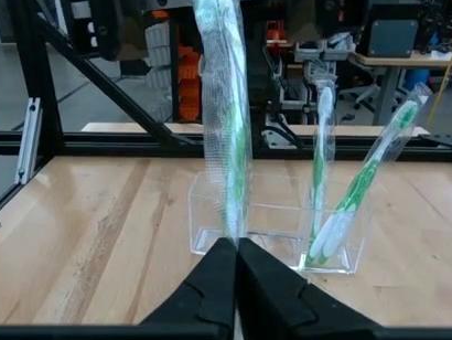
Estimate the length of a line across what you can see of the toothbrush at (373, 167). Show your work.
Physical size ≈ 18.0 cm
Opposite edges: (315, 261), (414, 103)
Apparent size = √((414 - 315)² + (261 - 103)²) = 186 px
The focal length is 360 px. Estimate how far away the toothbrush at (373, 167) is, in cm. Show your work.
Distance = focal length × physical size / apparent size = 360 × 18.0 / 186 = 34.8 cm
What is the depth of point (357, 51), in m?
2.01
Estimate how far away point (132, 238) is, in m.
0.43
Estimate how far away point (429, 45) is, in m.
2.04
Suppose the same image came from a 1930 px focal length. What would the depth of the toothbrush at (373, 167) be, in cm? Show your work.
Distance = focal length × physical size / apparent size = 1930 × 18.0 / 186 = 186.8 cm
